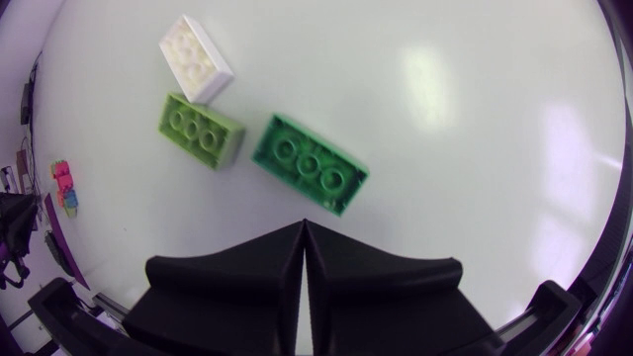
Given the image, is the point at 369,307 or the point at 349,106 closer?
the point at 369,307

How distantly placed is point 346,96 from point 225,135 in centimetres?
8.2

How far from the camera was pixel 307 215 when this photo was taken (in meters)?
0.157

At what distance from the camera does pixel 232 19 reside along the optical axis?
13.6 centimetres

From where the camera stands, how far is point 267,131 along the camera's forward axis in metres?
0.125

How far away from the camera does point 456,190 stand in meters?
0.132

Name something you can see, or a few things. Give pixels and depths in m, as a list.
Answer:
- dark green brick [309,162]: 0.129 m
- lime brick [201,129]: 0.138 m
- white brick [194,57]: 0.126 m

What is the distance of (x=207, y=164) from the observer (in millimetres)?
139

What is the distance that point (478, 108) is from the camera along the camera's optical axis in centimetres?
11.7

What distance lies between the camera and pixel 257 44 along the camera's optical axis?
137 millimetres

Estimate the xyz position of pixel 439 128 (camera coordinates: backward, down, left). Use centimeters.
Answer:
(-12.7, -2.5, -8.5)

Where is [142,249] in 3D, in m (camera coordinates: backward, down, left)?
(-0.212, 0.104, 0.207)

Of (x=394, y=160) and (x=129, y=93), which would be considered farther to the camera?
(x=129, y=93)

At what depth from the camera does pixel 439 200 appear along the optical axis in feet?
0.447

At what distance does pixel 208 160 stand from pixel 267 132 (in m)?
0.049

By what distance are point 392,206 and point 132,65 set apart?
273mm

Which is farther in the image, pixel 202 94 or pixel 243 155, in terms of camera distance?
pixel 243 155

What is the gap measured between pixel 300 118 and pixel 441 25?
0.120 metres
